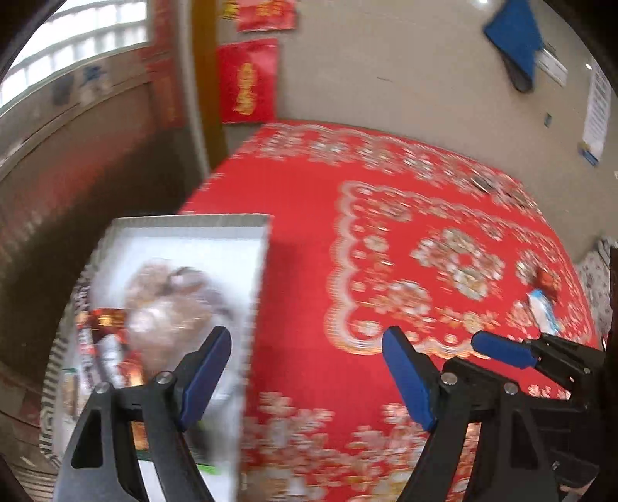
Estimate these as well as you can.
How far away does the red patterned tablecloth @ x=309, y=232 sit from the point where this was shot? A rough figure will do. 289 millimetres.
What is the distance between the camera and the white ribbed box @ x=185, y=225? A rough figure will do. 254 millimetres.
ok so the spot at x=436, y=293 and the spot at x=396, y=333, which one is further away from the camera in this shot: The spot at x=436, y=293.
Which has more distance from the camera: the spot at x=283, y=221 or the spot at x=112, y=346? The spot at x=283, y=221.
